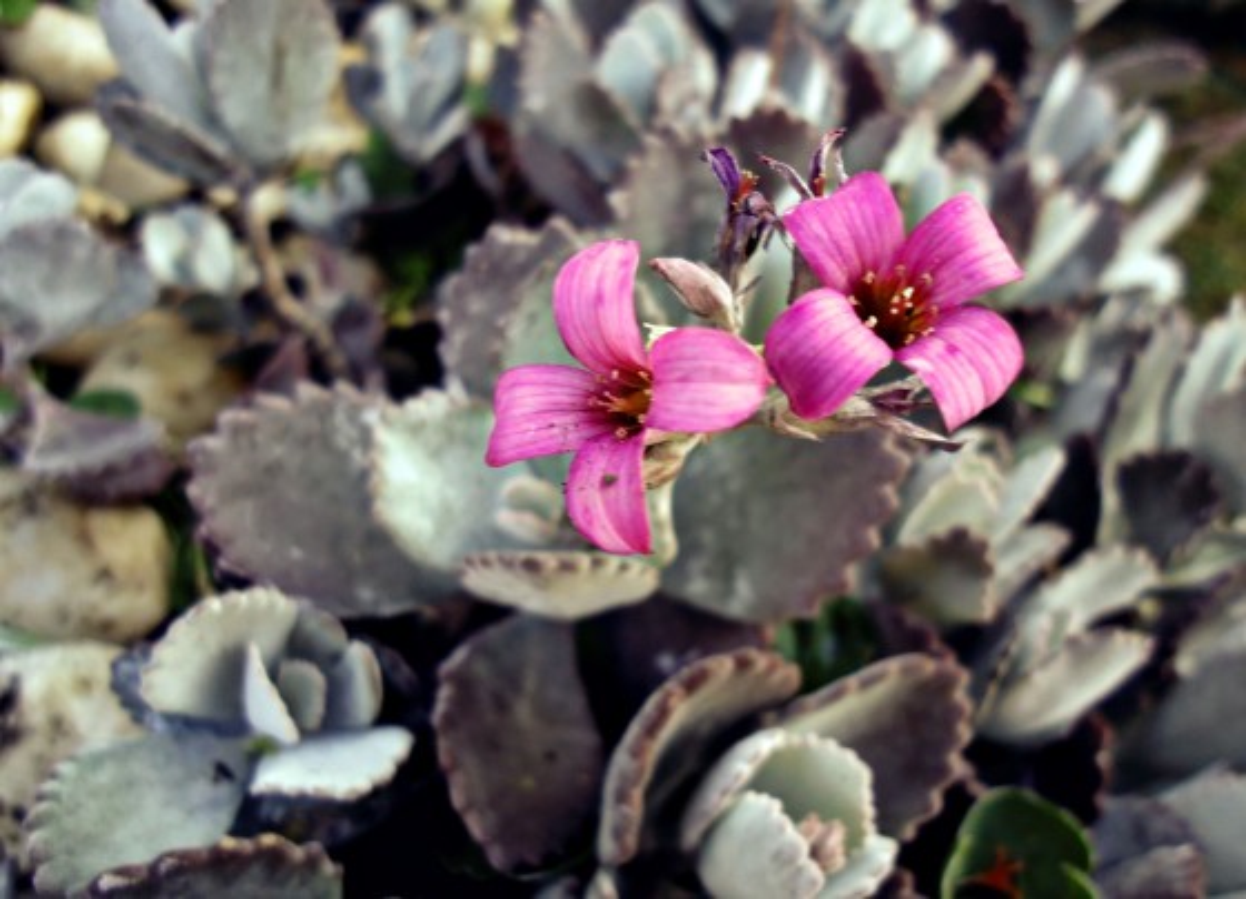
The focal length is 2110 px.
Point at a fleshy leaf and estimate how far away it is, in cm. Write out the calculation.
Location: (532, 748)
Edges: (508, 619), (530, 864)
Size in pixels = sqrt((530 - 508)^2 + (864 - 619)^2) = 246 px
Physical size ≈ 2.5 cm
Distance from the camera = focal length * physical size / size in pixels = 2110 * 2.5 / 246 = 21.4 cm
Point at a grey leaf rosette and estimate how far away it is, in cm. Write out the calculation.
Location: (277, 693)
Edges: (167, 630), (399, 762)
Size in pixels = sqrt((399 - 167)^2 + (762 - 630)^2) = 267 px
Physical size ≈ 2.7 cm
Distance from the camera = focal length * physical size / size in pixels = 2110 * 2.7 / 267 = 21.3 cm
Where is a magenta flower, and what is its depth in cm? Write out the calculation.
Location: (619, 394)
Edges: (568, 515), (637, 245)
Size in pixels = sqrt((637 - 568)^2 + (515 - 245)^2) = 279 px
Physical size ≈ 2.3 cm
Distance from the camera = focal length * physical size / size in pixels = 2110 * 2.3 / 279 = 17.4 cm
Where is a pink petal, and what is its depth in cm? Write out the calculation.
Location: (601, 308)
Edges: (595, 243), (606, 372)
Size in pixels = sqrt((606 - 595)^2 + (372 - 243)^2) = 129 px
Physical size ≈ 1.1 cm
Distance from the camera = focal length * physical size / size in pixels = 2110 * 1.1 / 129 = 18.0 cm
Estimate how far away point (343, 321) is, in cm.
26.7
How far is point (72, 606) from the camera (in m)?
0.243
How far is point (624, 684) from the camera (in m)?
0.229
